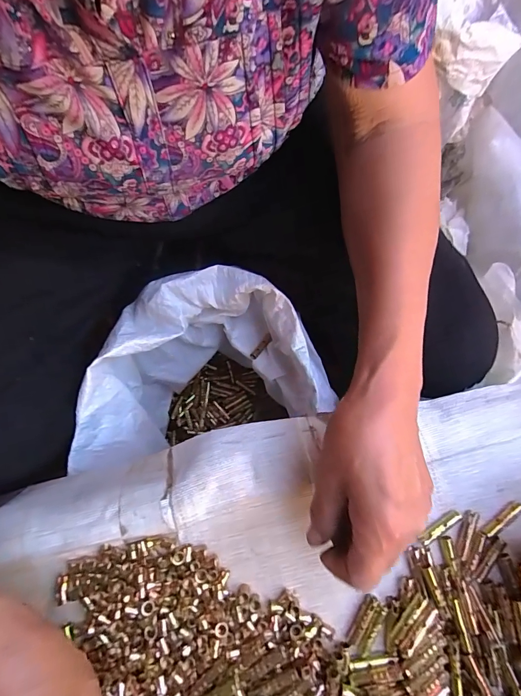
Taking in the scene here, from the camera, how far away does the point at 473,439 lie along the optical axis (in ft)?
1.04

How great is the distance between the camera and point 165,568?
0.944ft

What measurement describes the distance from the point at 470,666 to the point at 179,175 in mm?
439

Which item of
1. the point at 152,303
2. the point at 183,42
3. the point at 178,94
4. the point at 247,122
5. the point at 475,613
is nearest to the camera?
the point at 183,42

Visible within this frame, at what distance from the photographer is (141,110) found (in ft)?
0.77

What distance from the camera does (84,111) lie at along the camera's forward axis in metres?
0.22

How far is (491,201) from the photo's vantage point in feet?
1.87

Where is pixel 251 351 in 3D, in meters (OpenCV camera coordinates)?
(-0.012, 0.004, 0.465)

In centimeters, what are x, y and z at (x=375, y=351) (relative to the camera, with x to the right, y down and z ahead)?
(7.6, 0.2, 24.4)

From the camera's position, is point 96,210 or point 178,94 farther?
point 96,210

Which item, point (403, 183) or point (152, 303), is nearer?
point (403, 183)

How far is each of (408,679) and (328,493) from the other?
0.17 m

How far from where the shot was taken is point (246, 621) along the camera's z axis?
28.6 centimetres

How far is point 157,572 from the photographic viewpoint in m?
0.29

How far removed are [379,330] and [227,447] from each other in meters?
0.16

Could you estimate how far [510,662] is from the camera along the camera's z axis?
0.946ft

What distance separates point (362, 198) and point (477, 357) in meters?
0.20

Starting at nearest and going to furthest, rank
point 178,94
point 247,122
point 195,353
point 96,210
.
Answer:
point 178,94
point 247,122
point 96,210
point 195,353

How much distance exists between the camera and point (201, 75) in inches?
8.72

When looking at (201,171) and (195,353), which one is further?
(195,353)

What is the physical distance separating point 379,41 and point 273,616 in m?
0.41

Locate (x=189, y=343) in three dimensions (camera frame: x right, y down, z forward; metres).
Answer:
(-0.096, -0.006, 0.498)

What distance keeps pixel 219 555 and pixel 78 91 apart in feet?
1.11
